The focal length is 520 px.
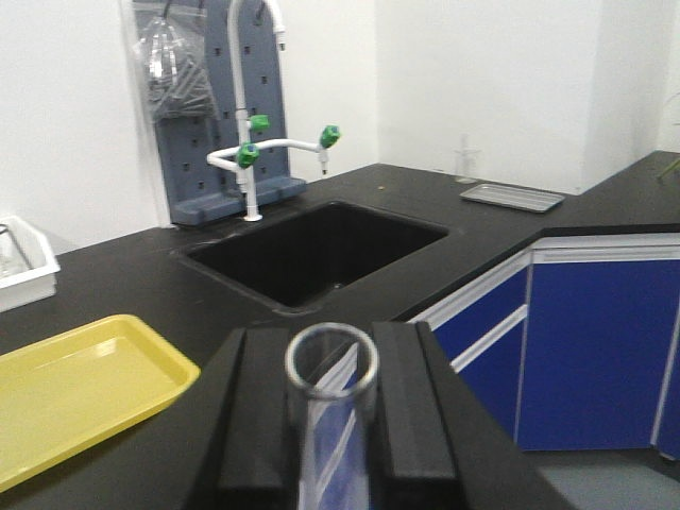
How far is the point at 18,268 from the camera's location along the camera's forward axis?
1.02m

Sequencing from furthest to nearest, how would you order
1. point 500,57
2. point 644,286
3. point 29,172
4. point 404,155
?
1. point 404,155
2. point 500,57
3. point 644,286
4. point 29,172

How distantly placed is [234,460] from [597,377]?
153.3cm

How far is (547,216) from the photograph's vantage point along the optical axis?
1298 mm

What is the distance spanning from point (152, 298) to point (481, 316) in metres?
0.69

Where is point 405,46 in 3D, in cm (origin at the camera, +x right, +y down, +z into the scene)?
(24.5, -59.5, 167.8)

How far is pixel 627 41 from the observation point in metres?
1.45

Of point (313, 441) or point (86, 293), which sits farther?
point (86, 293)

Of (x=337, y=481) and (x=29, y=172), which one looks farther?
(x=29, y=172)

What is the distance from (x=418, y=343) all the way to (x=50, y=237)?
1236 mm

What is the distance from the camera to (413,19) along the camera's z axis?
64.00 inches

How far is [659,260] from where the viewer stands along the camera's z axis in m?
1.26

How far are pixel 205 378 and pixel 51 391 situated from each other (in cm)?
73.4

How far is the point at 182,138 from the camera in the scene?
4.281 feet

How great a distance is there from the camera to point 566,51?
1.34 meters

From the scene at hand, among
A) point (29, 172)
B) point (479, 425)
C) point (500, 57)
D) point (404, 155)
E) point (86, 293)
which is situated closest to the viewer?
point (479, 425)

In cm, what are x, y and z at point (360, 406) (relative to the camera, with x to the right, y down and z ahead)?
(0.6, 3.2, 9.7)

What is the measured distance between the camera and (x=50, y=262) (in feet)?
3.17

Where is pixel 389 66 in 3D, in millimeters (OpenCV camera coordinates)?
(203, -553, 1747)

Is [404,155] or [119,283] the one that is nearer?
[119,283]

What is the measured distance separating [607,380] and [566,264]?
37.3 cm

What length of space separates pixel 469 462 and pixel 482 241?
1125 mm

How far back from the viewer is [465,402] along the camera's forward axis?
0.09 metres
